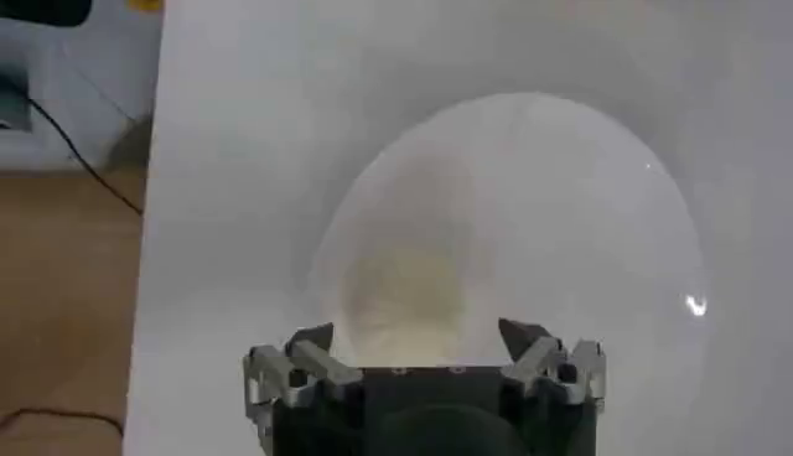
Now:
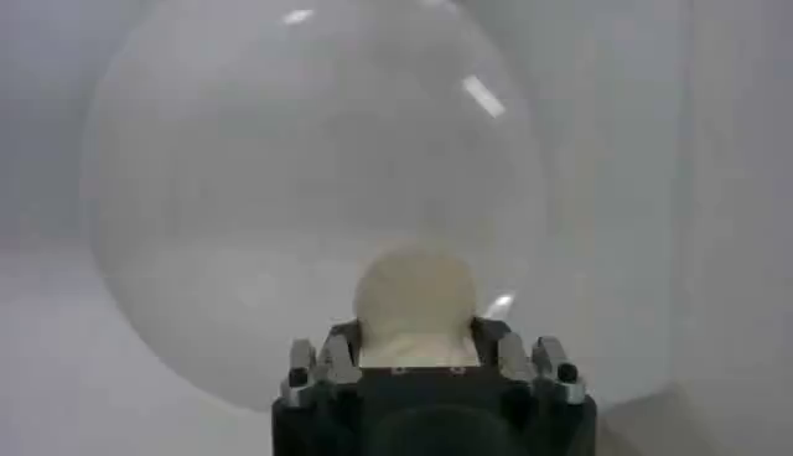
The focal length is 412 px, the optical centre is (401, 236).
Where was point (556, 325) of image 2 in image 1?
out of view
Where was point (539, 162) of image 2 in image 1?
[730, 287]
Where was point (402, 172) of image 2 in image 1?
[601, 289]
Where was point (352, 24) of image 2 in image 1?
[584, 139]
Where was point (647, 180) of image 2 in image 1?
out of view
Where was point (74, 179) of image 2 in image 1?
[300, 272]
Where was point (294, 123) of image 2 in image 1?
[510, 231]
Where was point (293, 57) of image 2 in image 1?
[521, 166]
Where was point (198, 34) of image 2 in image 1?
[445, 139]
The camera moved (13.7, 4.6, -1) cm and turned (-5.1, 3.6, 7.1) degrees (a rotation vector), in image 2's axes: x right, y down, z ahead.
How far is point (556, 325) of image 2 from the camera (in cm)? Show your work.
Same point in image 1: out of view, so can't triangulate
Estimated depth ~ 40.9 cm
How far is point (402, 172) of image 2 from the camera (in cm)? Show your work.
Same point in image 1: (601, 289)
Lens distortion: small
Corrected for the turn = (601, 289) rotated by (5.1, -3.6, -7.1) degrees = (572, 229)
Disparity in x = 572 - 402 = 170 px
Pixels from centre = 572 - 401 = 171 px
Depth = (focal length * move right - pixels from centre * move ahead) / disparity = (412 * 13.7 - 171 * (-1)) / 170 = (5644.4 - (-171)) / 170 = 5815.4 / 170 = 34.2 cm
